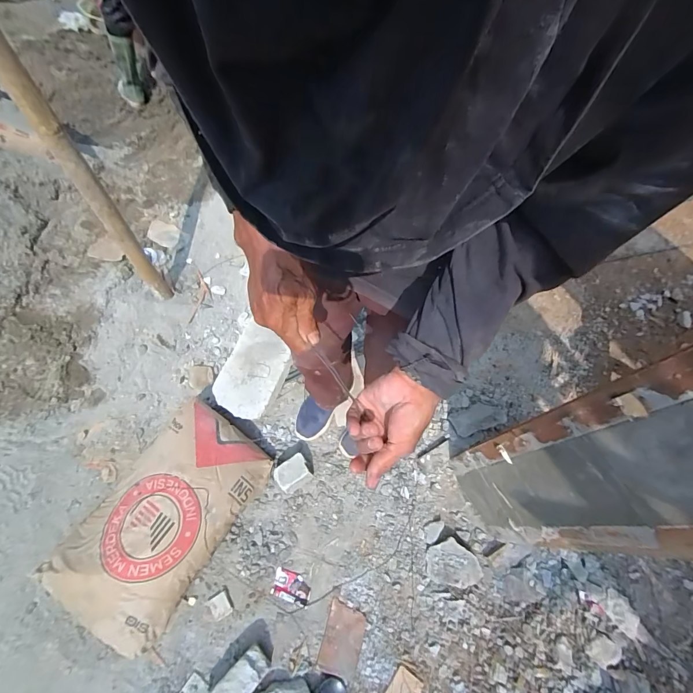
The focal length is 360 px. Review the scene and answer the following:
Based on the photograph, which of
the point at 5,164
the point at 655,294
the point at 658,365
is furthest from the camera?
the point at 655,294

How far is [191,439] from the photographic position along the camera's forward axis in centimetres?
101.8

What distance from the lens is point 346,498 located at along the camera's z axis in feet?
3.72

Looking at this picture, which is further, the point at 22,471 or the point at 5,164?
the point at 5,164

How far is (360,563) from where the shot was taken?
1.05m

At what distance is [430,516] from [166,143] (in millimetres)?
2011

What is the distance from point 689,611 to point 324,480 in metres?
1.11

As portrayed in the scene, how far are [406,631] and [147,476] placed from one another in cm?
81.9

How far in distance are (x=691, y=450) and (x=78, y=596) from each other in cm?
122.4

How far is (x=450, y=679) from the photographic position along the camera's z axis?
0.94m

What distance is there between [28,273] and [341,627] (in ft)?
4.91

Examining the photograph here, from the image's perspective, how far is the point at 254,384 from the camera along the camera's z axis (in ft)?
3.90

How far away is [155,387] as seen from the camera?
1.23m

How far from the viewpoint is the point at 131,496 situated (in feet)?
3.07

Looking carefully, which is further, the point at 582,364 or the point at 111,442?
the point at 582,364

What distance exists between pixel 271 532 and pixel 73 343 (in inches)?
35.62

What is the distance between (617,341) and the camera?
1.37 meters

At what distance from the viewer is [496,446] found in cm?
89.1

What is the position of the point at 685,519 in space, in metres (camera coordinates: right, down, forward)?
(0.498, 0.253, 0.527)

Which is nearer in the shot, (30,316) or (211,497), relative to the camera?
(211,497)

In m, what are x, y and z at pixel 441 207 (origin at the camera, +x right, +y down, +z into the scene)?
(0.056, -0.083, 0.214)

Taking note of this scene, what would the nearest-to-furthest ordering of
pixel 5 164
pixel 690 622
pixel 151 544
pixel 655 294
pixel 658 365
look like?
pixel 658 365, pixel 151 544, pixel 690 622, pixel 5 164, pixel 655 294

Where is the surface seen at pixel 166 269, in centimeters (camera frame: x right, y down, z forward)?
(-71.4, -30.4, 142.2)
